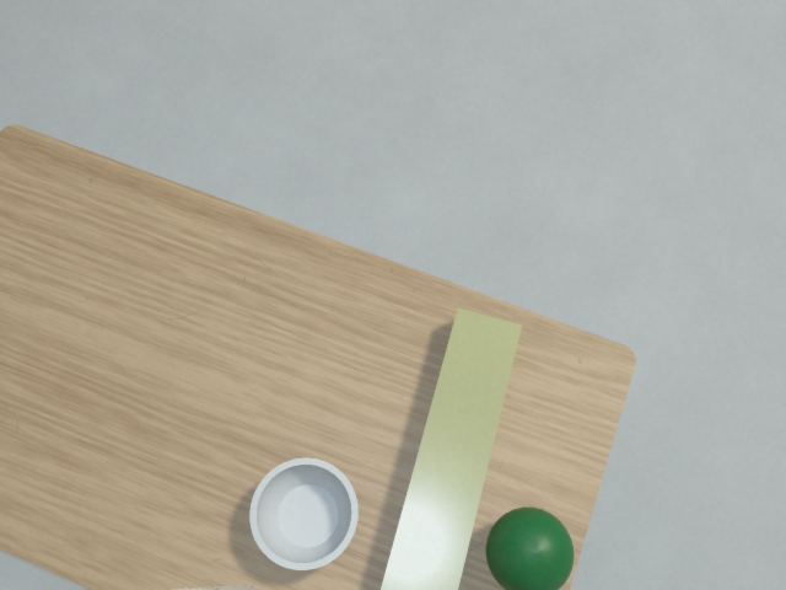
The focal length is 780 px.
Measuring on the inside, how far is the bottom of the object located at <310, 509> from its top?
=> 18 mm.
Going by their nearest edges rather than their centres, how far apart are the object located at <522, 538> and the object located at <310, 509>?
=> 60 mm.
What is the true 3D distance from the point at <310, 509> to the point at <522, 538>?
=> 105 mm.
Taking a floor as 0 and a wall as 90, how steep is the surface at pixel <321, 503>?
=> 0°.
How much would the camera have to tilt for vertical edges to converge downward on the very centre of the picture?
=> 20°.
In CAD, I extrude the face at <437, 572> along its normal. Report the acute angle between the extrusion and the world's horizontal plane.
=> 90°.
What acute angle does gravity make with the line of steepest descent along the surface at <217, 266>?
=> 90°.
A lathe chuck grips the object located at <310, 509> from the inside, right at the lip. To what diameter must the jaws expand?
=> 44 mm.
